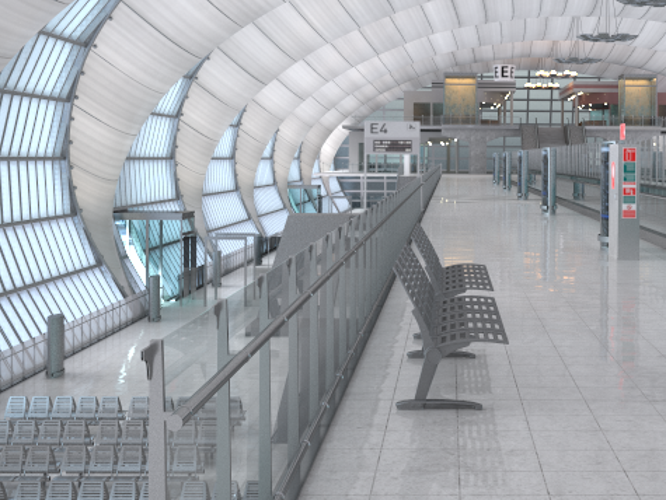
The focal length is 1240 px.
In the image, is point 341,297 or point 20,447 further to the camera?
point 20,447

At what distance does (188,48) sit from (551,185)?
20879mm

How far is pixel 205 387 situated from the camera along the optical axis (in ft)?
12.3

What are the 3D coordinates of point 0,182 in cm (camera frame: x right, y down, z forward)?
(-1110, -232, 4339)

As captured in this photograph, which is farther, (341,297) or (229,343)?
(341,297)

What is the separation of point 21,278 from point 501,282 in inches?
1168

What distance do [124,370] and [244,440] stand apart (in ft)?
114

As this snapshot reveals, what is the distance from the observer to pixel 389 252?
52.5ft

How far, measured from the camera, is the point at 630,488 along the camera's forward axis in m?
5.91

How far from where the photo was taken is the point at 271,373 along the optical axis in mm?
5776

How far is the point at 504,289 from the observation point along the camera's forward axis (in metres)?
14.9

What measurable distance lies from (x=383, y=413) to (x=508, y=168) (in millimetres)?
52793

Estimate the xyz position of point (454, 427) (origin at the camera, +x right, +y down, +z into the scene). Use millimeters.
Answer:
(713, 1034, 7295)

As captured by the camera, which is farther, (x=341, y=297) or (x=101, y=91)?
(x=101, y=91)

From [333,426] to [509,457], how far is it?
1241mm

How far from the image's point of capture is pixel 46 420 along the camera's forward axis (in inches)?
1095

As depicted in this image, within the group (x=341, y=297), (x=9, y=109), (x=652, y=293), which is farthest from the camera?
(x=9, y=109)

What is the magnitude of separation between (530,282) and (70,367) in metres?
26.6

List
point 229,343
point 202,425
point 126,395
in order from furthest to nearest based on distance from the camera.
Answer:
point 126,395, point 229,343, point 202,425

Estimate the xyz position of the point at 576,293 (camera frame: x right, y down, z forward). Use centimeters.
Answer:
(284, 51, 1436)

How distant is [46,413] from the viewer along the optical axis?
30344 mm

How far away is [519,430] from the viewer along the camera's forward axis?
719 cm

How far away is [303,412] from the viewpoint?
279 inches
